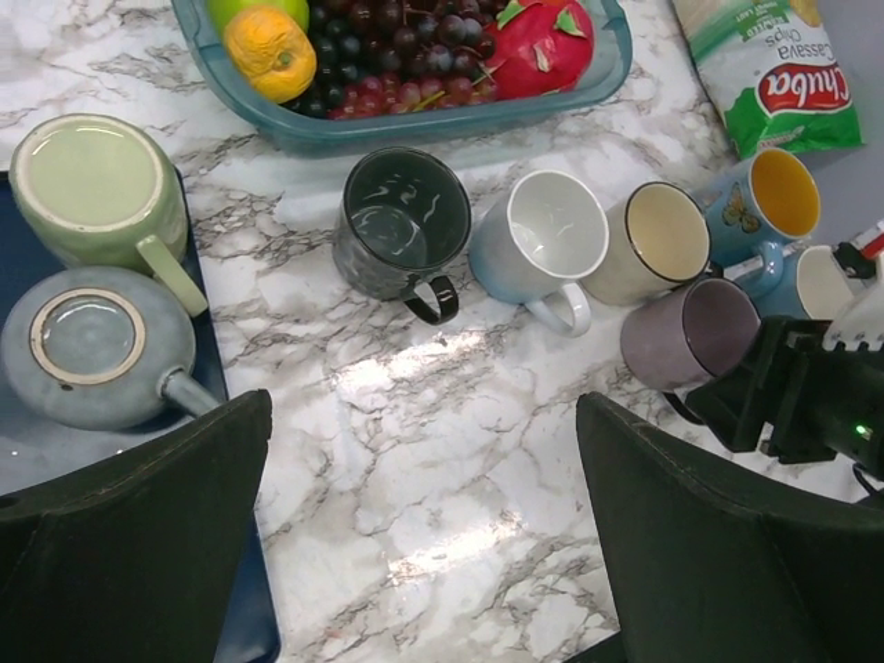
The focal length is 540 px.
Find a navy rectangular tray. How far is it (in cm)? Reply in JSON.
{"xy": [65, 449], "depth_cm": 34.5}
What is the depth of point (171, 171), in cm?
33.0
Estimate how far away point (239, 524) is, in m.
0.128
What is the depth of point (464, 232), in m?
0.381
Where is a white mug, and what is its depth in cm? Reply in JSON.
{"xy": [660, 245], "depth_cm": 47.5}
